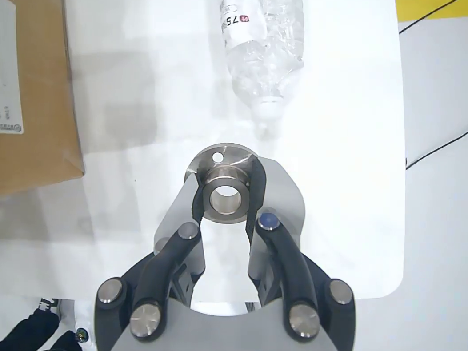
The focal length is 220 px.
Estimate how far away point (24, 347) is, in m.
0.621
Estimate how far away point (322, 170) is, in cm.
24.1
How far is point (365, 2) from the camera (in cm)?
21.5
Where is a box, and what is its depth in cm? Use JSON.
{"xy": [36, 150], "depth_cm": 21.9}
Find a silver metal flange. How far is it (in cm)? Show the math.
Position in the image: (224, 166)
Edge pixels: (211, 220), (225, 143)
Size in the image = √((225 − 211)² + (220 − 143)²) = 78 px
Physical size ≈ 4.7 cm
Distance = focal length × physical size ÷ size in the image = 220 × 4.7 ÷ 78 = 13.3 cm
